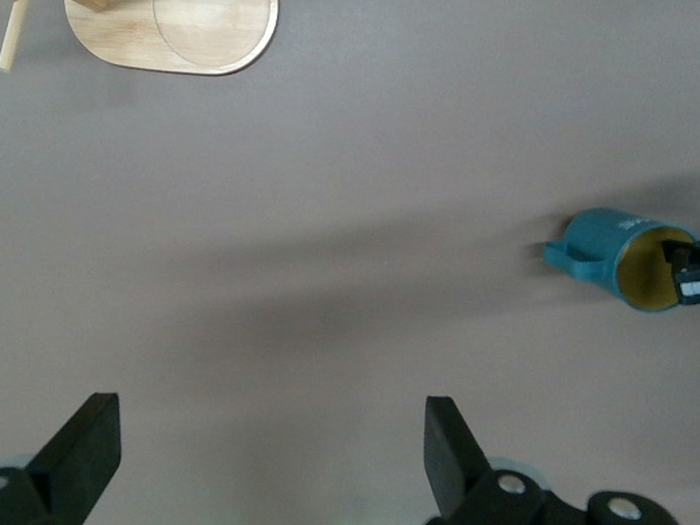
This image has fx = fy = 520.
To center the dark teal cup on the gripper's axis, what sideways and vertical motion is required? right by 28.1 cm / up by 0.0 cm
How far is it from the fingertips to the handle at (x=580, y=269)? 42.2 cm
